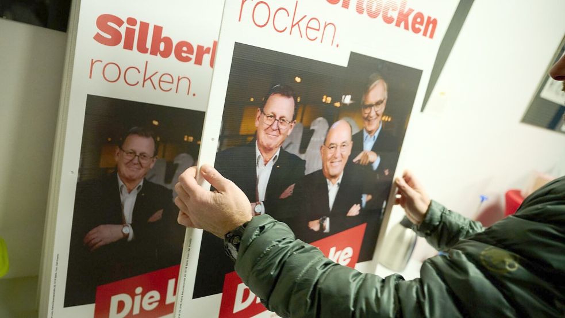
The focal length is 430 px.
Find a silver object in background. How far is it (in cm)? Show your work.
Location: (398, 246)
Opposite edges: (390, 269), (407, 219)
Apparent span = √((407 − 390)² + (269 − 219)²) = 53 px
Physical span ≈ 17.9 cm
Depth = focal length × physical span ÷ apparent span = 430 × 17.9 ÷ 53 = 145.2 cm
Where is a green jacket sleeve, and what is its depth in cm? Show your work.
Location: (328, 280)
Opposite edges: (238, 258), (461, 315)
Apparent span = √((461 − 238)² + (315 − 258)²) = 230 px
Physical span ≈ 37.6 cm
Depth = focal length × physical span ÷ apparent span = 430 × 37.6 ÷ 230 = 70.3 cm
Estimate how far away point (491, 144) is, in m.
1.721
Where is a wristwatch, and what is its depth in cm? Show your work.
Location: (234, 241)
Opposite edges: (228, 256), (245, 222)
Apparent span = √((245 − 228)² + (256 − 222)²) = 38 px
Physical span ≈ 6.7 cm
Depth = focal length × physical span ÷ apparent span = 430 × 6.7 ÷ 38 = 75.8 cm
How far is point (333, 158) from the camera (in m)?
0.949
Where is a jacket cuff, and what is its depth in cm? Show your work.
Location: (430, 219)
Opposite edges: (420, 236), (439, 203)
Apparent span = √((439 − 420)² + (236 − 203)²) = 38 px
Physical span ≈ 9.7 cm
Depth = focal length × physical span ÷ apparent span = 430 × 9.7 ÷ 38 = 109.8 cm
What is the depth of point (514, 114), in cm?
172.2
